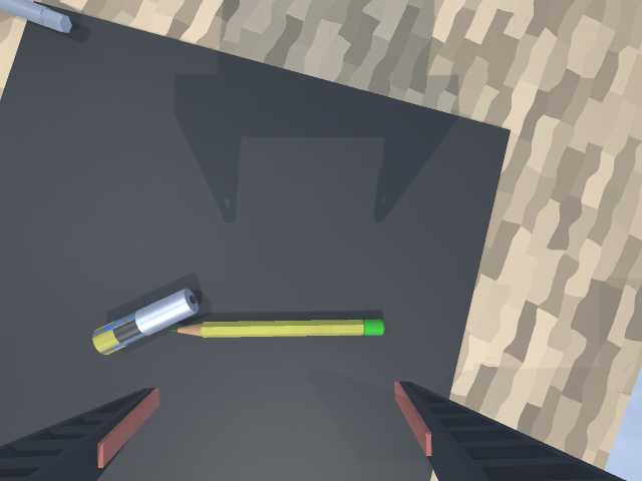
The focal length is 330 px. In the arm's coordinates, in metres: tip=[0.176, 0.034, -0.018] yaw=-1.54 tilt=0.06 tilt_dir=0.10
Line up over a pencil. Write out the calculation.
Pencil: pixel (284, 328)
Spot straight below the gripper: (292, 336)
Error right in the image ≈ -0.004 m
Error up in the image ≈ 0.006 m
Image right, in the arm's axes = (cos(yaw), sin(yaw)) = (cos(-1.54), sin(-1.54)) = (0.031, -1.000)
Image up, in the arm's axes = (-sin(yaw), cos(yaw)) = (1.000, 0.031)
Move = error right · image right + error up · image up = -0.004 · (0.031, -1.000) + 0.006 · (1.000, 0.031) = (0.006, 0.004) m
Goal = tip + move = (0.176, 0.034) + (0.006, 0.004) = (0.182, 0.038) m
Distance to move = √(0.006² + 0.004²) = 0.007 m
Lined up already (within 0.02 m)? 0.007 < 0.02, so yes
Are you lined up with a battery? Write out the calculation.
Battery: pixel (144, 322)
Spot straight below the gripper: (292, 336)
Error right in the image ≈ -0.073 m
Error up in the image ≈ 0.012 m
Image right, in the arm's axes = (cos(yaw), sin(yaw)) = (cos(-1.54), sin(-1.54)) = (0.031, -1.000)
Image up, in the arm's axes = (-sin(yaw), cos(yaw)) = (1.000, 0.031)
Move = error right · image right + error up · image up = -0.073 · (0.031, -1.000) + 0.012 · (1.000, 0.031) = (0.010, 0.073) m
Goal = tip + move = (0.176, 0.034) + (0.010, 0.073) = (0.186, 0.107) m
Distance to move = √(0.010² + 0.073²) = 0.074 m
Lined up (within 0.02 m)? 0.074 ≥ 0.02, so no
